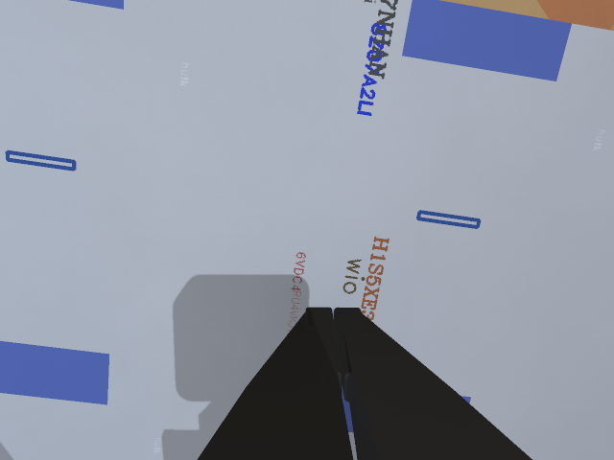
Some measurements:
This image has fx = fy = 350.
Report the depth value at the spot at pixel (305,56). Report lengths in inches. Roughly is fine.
roughly 4 inches
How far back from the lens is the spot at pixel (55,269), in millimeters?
roughly 125 millimeters
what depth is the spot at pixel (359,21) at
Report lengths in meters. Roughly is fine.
roughly 0.11 meters
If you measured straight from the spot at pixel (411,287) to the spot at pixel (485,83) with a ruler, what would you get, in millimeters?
roughly 74 millimeters
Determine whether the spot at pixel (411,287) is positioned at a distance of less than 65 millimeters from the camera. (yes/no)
no
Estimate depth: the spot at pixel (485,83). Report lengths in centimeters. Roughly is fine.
roughly 12 centimeters
